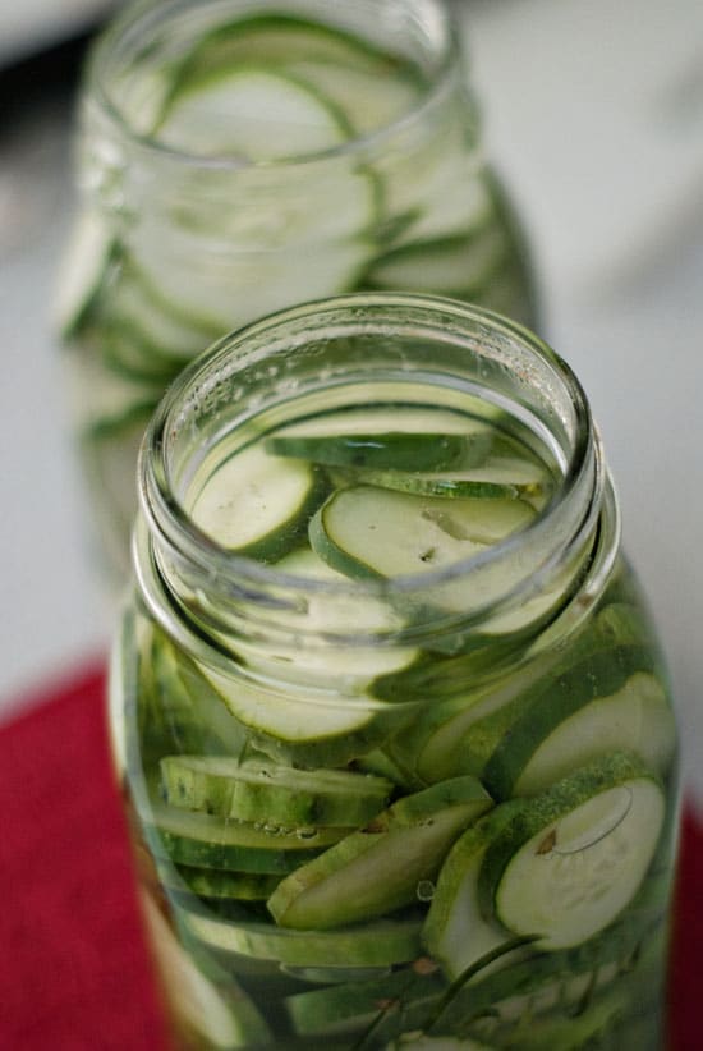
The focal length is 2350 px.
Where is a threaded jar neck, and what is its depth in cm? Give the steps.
Location: (354, 379)
Endpoints: (143, 490), (596, 448)
Apparent size = sqrt((596 - 143)^2 + (490 - 448)^2) = 455 px
Actual size ≈ 7.7 cm
Distance = focal length * actual size / apparent size = 2350 * 7.7 / 455 = 39.8 cm
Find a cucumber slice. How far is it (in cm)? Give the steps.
Location: (312, 941)
Endpoints: (189, 931), (419, 946)
Apparent size = sqrt((419 - 189)^2 + (946 - 931)^2) = 230 px
Actual size ≈ 3.8 cm
Distance = focal length * actual size / apparent size = 2350 * 3.8 / 230 = 38.8 cm
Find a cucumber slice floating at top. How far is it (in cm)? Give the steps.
Location: (387, 449)
Endpoints: (265, 446), (487, 449)
Apparent size = sqrt((487 - 265)^2 + (449 - 446)^2) = 222 px
Actual size ≈ 4.0 cm
Distance = focal length * actual size / apparent size = 2350 * 4.0 / 222 = 42.3 cm
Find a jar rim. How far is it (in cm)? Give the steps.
Location: (266, 577)
Endpoints: (139, 458), (607, 481)
Apparent size = sqrt((607 - 139)^2 + (481 - 458)^2) = 469 px
Actual size ≈ 7.4 cm
Distance = focal length * actual size / apparent size = 2350 * 7.4 / 469 = 37.1 cm
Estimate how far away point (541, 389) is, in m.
0.400
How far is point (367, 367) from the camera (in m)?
0.426
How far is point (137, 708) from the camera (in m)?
0.410
